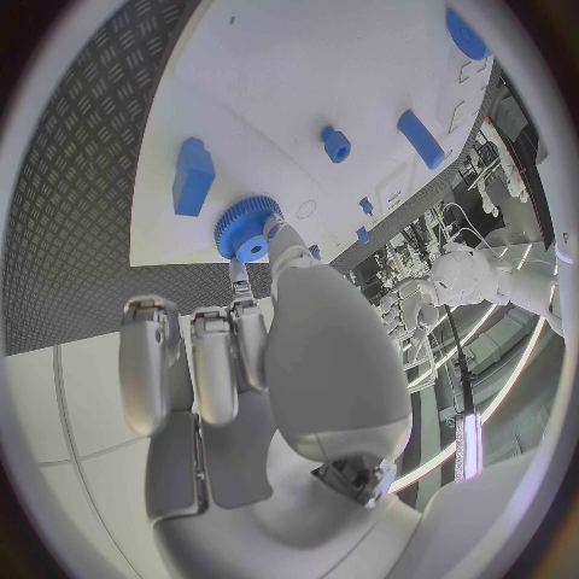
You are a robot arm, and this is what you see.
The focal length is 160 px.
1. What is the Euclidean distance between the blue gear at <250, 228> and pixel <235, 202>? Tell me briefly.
I get 0.8in.
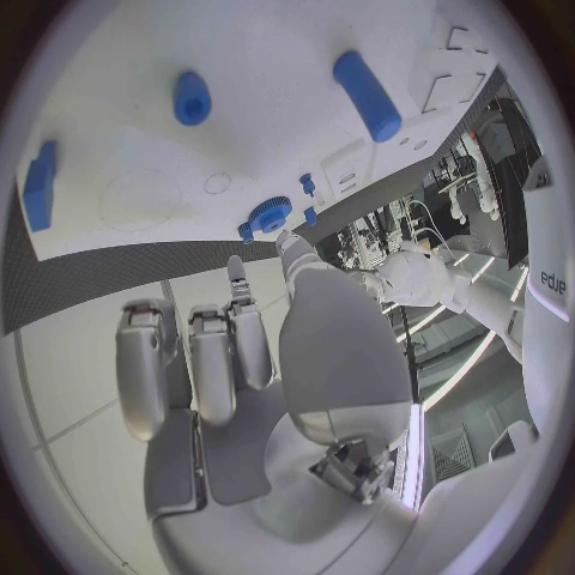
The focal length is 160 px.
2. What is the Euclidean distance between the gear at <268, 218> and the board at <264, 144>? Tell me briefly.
I get 3.8in.
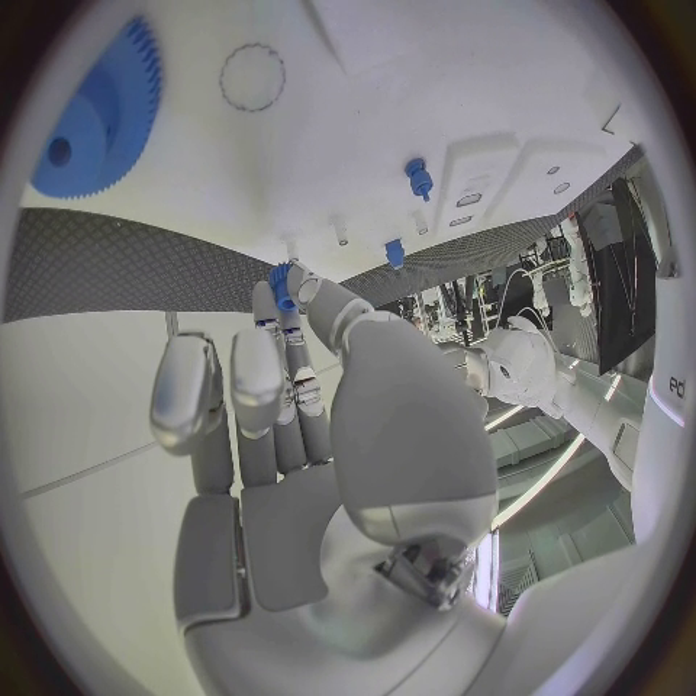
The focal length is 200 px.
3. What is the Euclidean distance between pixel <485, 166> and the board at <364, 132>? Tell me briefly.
I get 3.6in.
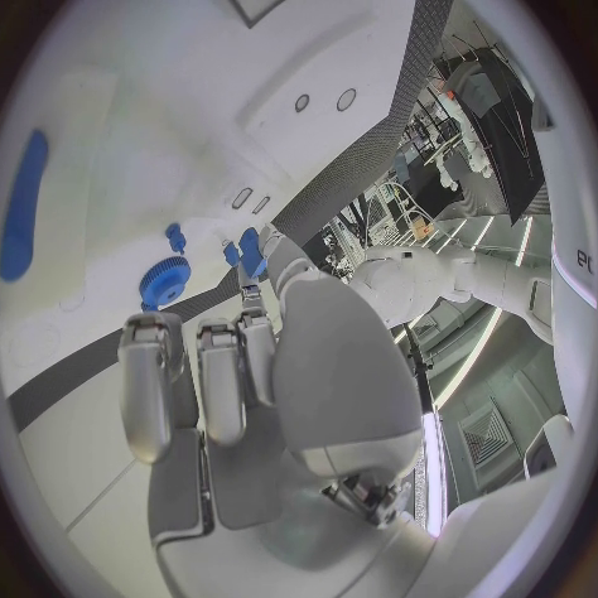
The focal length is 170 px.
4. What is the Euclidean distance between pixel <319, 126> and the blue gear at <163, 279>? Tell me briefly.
I get 7.6in.
